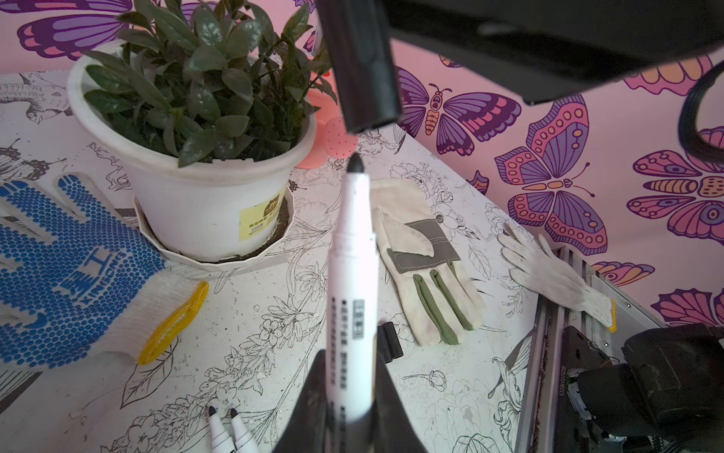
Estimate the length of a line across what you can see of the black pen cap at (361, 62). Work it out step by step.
Physical size ≈ 1.3 cm
Opposite edges: (333, 68), (392, 56)
Size in pixels = √((392 − 333)² + (68 − 56)²) = 60 px
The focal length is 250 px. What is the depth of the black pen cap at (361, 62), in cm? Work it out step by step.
Distance from the camera = focal length × physical size ÷ size in pixels = 250 × 1.3 ÷ 60 = 5.4 cm
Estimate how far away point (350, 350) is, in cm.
6.4
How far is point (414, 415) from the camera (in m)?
0.25
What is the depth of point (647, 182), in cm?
42.7
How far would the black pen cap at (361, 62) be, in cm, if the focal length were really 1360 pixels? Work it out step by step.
Distance from the camera = focal length × physical size ÷ size in pixels = 1360 × 1.3 ÷ 60 = 29.5 cm
